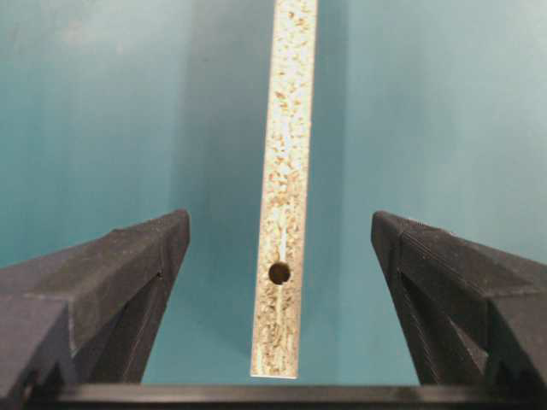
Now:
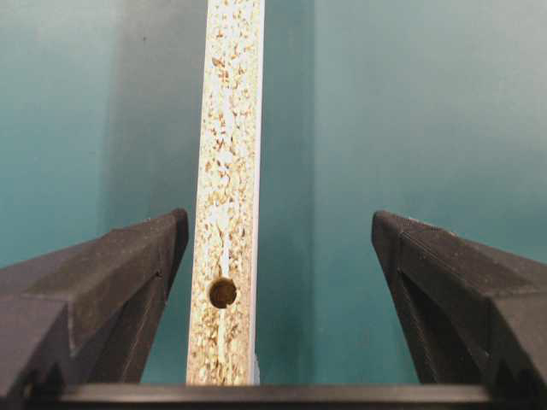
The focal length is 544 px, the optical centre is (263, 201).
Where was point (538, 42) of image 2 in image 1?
[533, 74]
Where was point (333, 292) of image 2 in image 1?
[355, 274]
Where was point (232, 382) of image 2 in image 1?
[286, 339]
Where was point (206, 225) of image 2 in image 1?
[268, 222]
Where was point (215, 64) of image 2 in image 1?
[277, 96]
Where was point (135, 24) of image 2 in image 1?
[198, 46]
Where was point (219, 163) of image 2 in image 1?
[279, 174]
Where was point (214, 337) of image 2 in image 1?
[274, 306]
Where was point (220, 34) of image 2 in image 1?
[281, 72]
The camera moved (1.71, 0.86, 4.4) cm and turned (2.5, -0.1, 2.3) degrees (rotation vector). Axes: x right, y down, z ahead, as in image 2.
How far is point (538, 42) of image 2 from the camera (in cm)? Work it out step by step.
In image 1: (533, 74)
Lens distortion: small
Without the rotation = (533, 74) rotated by (-2.5, 0.1, -2.3) degrees = (527, 88)
Shift in y = 88 - 42 = 46 px
Pixels from centre = 88 - 201 = -113 px
Depth = (focal length * move down - pixels from centre * move ahead) / shift = (544 * 0.86 - (-113) * 4.4) / 46 = (467.84 - (-497.2)) / 46 = 965.04 / 46 = 21.0 cm
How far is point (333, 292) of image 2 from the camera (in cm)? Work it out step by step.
In image 1: (355, 274)
Lens distortion: small
Without the rotation = (355, 274) rotated by (-2.5, 0.1, -2.3) degrees = (360, 295)
Shift in x = 360 - 333 = 27 px
Pixels from centre = 360 - 263 = 97 px
Depth = (focal length * move right - pixels from centre * move ahead) / shift = (544 * 1.71 - 97 * 4.4) / 27 = (930.24 - 426.8) / 27 = 503.44 / 27 = 18.6 cm
